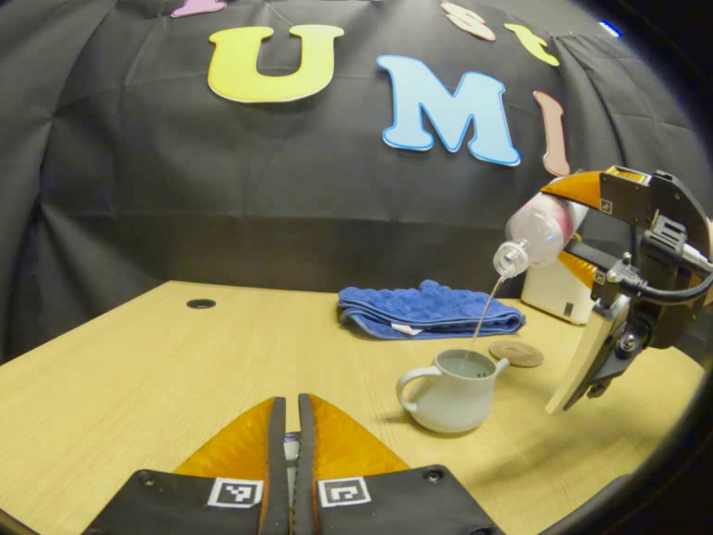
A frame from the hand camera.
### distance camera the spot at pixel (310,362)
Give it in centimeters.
Around 35.6 centimeters.

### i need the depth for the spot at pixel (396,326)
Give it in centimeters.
Around 47.1 centimeters.

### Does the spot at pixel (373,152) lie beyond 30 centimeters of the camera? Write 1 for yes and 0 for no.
1

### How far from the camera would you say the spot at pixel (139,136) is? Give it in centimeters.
Around 49.1 centimeters.

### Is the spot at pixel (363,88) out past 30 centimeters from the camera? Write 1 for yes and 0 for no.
1

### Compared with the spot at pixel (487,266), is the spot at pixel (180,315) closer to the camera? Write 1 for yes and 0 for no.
1

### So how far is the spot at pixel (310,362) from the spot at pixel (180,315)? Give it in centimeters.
Around 26.4 centimeters.

